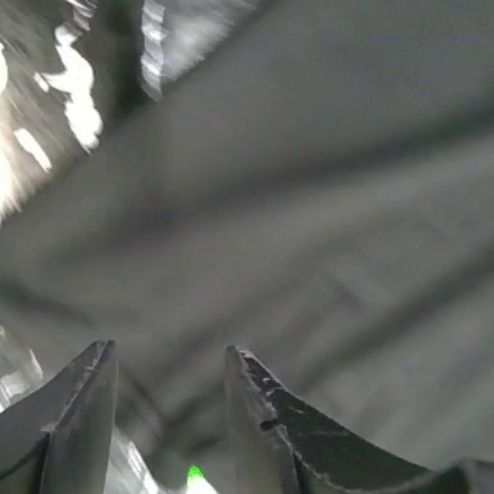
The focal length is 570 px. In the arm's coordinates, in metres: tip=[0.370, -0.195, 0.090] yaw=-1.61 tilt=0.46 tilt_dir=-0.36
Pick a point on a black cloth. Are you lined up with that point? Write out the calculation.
Black cloth: at (385, 198)
Going straight down, the gripper lands at: (144, 257)
Error right in the picture: about 0.089 m
Error up in the picture: about 0.022 m
Picture right, in the arm's axes = (cos(yaw), sin(yaw)) = (cos(-1.61), sin(-1.61)) = (-0.039, -0.999)
Picture up, in the arm's axes = (-sin(yaw), cos(yaw)) = (0.999, -0.039)
Move = error right * picture right + error up * picture up = 0.089 * (-0.039, -0.999) + 0.022 * (0.999, -0.039) = (0.019, -0.090) m
Goal = tip + move = (0.370, -0.195) + (0.019, -0.090) = (0.389, -0.285) m
Length of the move = sqrt(0.019^2 + (-0.090)^2) = 0.092 m
Lined up (within 0.02 m)? 0.092 >= 0.02, so no
